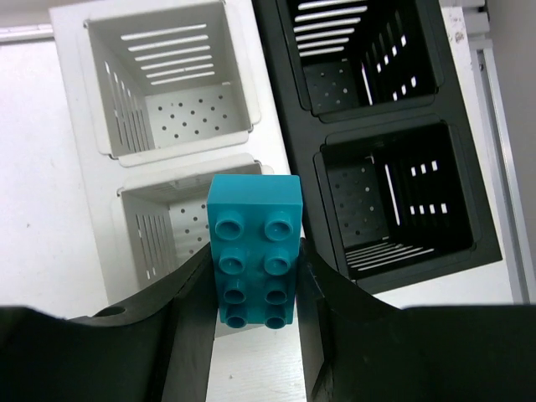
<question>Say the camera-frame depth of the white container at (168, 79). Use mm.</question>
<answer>Estimated at 255 millimeters.</answer>
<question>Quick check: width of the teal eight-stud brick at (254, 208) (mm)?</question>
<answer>32 millimeters, roughly.</answer>
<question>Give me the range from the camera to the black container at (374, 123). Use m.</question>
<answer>About 0.183 meters from the camera.</answer>
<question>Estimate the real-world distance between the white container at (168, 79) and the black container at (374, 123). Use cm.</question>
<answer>My estimate is 16.3 centimeters.</answer>
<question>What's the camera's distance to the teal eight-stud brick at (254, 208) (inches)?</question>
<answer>It's roughly 4.4 inches from the lens.</answer>
